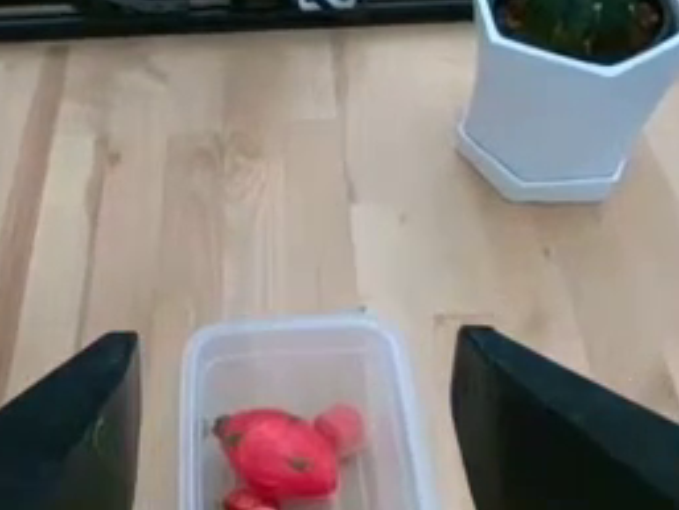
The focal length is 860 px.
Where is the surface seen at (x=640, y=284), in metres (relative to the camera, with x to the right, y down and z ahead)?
(0.198, 0.019, 0.612)

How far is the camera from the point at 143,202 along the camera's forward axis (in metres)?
0.637

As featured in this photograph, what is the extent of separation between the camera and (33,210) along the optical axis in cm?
62.8

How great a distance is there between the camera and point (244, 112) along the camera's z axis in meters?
0.702

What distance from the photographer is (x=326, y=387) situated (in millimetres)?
511

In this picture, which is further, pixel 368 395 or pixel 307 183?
pixel 307 183

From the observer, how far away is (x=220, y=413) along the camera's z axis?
507 mm

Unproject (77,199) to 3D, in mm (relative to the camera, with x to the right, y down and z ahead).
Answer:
(-201, -42, 636)

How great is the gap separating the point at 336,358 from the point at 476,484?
39.7 cm

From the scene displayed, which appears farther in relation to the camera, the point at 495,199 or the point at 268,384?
the point at 495,199

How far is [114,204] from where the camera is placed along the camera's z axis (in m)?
0.634

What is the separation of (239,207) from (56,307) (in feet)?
0.504

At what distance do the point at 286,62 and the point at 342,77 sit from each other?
0.169 feet

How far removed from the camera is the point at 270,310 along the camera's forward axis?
1.917 feet

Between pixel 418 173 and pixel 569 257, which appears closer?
pixel 569 257

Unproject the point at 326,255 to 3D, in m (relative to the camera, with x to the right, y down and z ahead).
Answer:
(-0.012, 0.000, 0.615)

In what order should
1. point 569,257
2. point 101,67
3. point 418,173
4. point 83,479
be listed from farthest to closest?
1. point 101,67
2. point 418,173
3. point 569,257
4. point 83,479

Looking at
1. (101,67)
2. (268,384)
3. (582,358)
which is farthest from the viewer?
(101,67)

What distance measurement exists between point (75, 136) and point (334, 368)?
31.9 centimetres

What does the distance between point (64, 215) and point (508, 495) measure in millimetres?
581

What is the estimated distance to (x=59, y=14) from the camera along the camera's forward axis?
0.751 m

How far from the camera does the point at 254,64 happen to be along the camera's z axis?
2.419ft

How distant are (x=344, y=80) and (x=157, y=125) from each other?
0.536 feet
